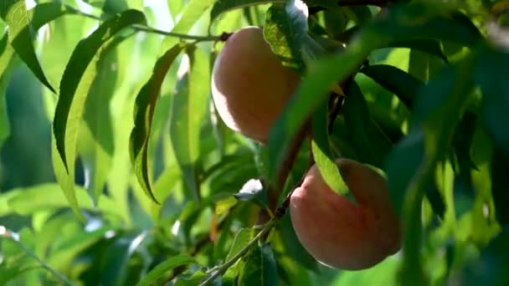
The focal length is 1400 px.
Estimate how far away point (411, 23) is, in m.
0.578
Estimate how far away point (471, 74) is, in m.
0.566
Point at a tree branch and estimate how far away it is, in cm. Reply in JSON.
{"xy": [154, 29], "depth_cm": 90.4}
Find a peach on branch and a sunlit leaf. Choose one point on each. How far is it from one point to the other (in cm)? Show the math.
Peach on branch: at (251, 84), depth ≈ 79.9 cm
Sunlit leaf: at (78, 97), depth ≈ 87.1 cm
Offset in the image plane ≈ 10.8 cm
Depth offset = 87.1 − 79.9 = 7.2 cm
Distance = √(offset in the image plane² + depth offset²) = √(10.8² + 7.2²) = 13.0 cm
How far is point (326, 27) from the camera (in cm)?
90.2
